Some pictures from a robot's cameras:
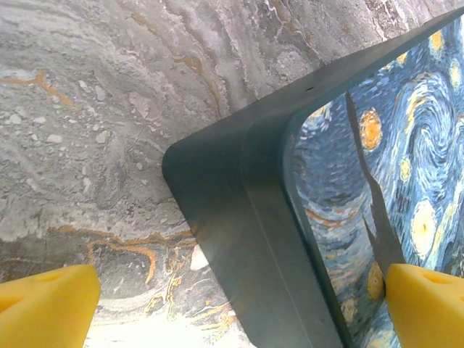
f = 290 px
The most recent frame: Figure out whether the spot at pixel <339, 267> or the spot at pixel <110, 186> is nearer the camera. spot at pixel <339, 267>
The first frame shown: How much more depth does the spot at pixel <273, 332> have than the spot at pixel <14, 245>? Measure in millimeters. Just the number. 22
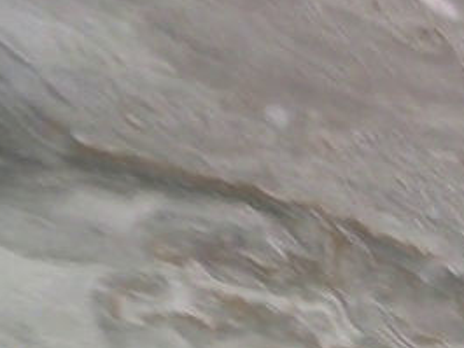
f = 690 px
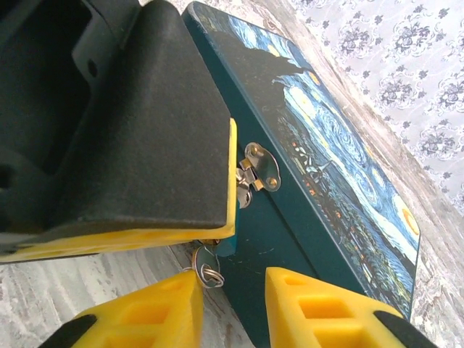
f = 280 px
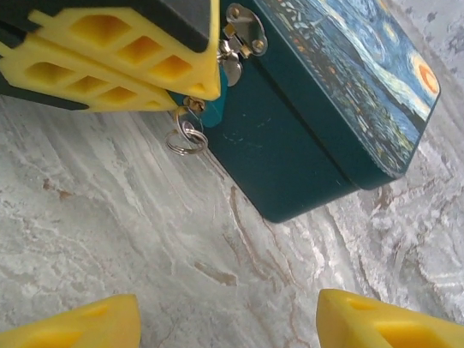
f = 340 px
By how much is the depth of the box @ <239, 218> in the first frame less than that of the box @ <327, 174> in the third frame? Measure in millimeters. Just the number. 52
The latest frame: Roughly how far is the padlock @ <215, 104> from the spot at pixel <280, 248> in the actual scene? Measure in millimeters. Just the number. 102
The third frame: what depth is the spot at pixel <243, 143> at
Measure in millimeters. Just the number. 126
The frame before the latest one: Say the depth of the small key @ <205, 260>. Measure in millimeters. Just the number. 98
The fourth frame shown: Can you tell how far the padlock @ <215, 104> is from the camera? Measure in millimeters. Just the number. 121
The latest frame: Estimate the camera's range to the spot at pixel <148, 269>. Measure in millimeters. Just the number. 143
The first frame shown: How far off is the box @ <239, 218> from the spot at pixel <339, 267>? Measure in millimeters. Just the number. 31
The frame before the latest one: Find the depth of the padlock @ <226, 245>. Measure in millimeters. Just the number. 103
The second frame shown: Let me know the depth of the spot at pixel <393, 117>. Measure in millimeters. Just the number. 319
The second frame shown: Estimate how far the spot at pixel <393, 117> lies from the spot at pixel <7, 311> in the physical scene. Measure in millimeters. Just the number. 181
